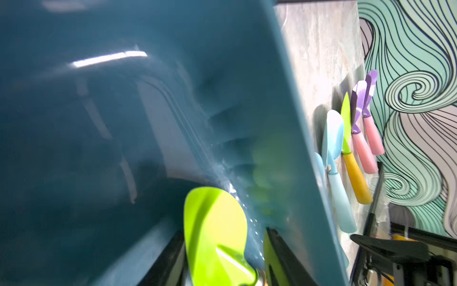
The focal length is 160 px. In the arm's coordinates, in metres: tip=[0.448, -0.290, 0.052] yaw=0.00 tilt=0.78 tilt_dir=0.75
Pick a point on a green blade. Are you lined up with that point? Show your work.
Green blade: at (215, 222)
Spot straight below the gripper: (213, 225)
Error right in the picture: about 0.002 m
Error up in the picture: about 0.001 m
Picture right, in the arm's axes = (cos(yaw), sin(yaw)) = (cos(0.00), sin(0.00)) = (1.000, 0.000)
Picture up, in the arm's axes = (-sin(yaw), cos(yaw)) = (0.000, 1.000)
Move = error right * picture right + error up * picture up = 0.002 * (1.000, 0.000) + 0.001 * (0.000, 1.000) = (0.002, 0.001) m
New position = tip + move = (0.448, -0.290) + (0.002, 0.001) = (0.450, -0.289) m
Distance to move = sqrt(0.002^2 + 0.001^2) = 0.002 m
Lined up (within 0.02 m)? 0.002 < 0.02, so yes
